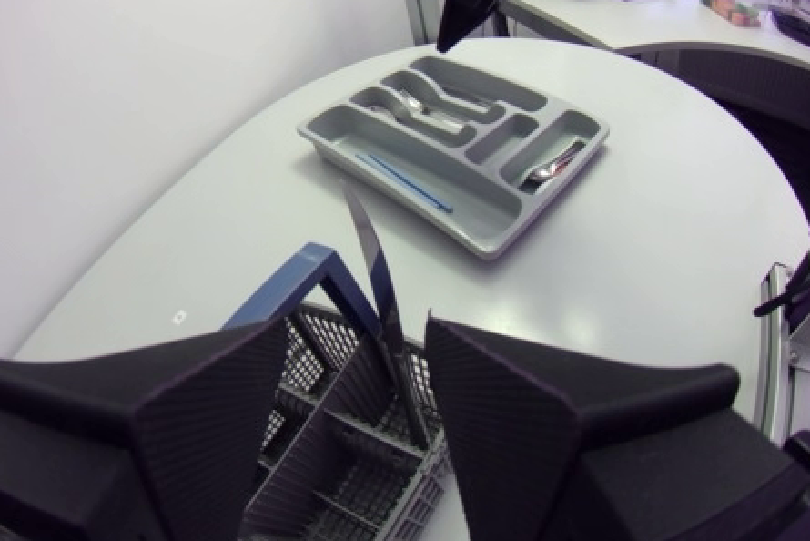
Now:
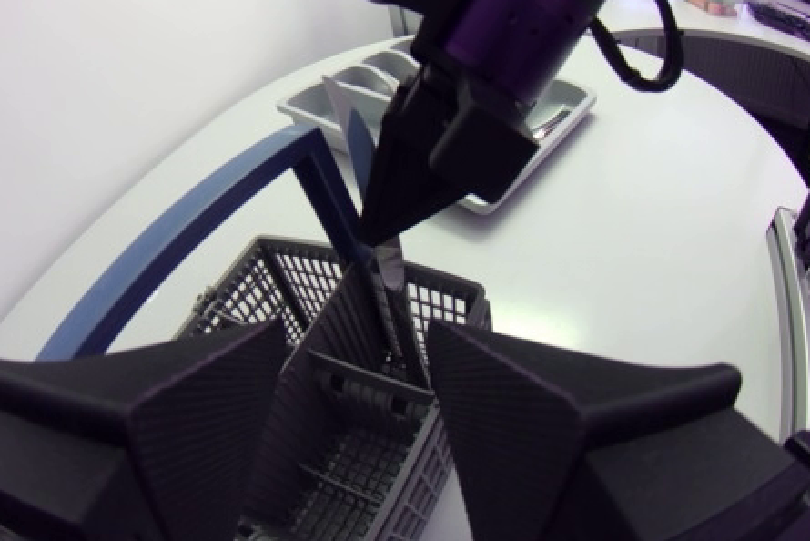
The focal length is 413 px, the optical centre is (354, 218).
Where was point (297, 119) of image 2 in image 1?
[317, 146]
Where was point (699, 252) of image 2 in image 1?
[695, 301]
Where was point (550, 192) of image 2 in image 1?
[557, 233]
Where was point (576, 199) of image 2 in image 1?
[581, 241]
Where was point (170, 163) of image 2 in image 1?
[193, 178]
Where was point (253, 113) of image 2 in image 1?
[274, 130]
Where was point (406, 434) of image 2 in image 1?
[407, 469]
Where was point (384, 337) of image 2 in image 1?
[391, 386]
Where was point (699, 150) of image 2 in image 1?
[710, 187]
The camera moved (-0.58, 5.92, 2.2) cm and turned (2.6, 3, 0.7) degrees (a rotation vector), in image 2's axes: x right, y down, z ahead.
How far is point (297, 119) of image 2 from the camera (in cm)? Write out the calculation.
Match in image 1: (317, 146)
Lens distortion: small
Without the rotation = (317, 146) rotated by (-2.6, -3, -0.7) degrees = (295, 165)
Parallax in y = 165 - 119 = 46 px
Pixels from centre = 165 - 218 = -53 px
Depth = (focal length * move down - pixels from centre * move ahead) / parallax = (413 * 5.92 - (-53) * 2.2) / 46 = (2444.96 - (-116.6)) / 46 = 2561.56 / 46 = 55.7 cm
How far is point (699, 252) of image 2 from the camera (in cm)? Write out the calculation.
Match in image 1: (695, 301)
Lens distortion: too large to triangulate
Depth ~ 28.7 cm
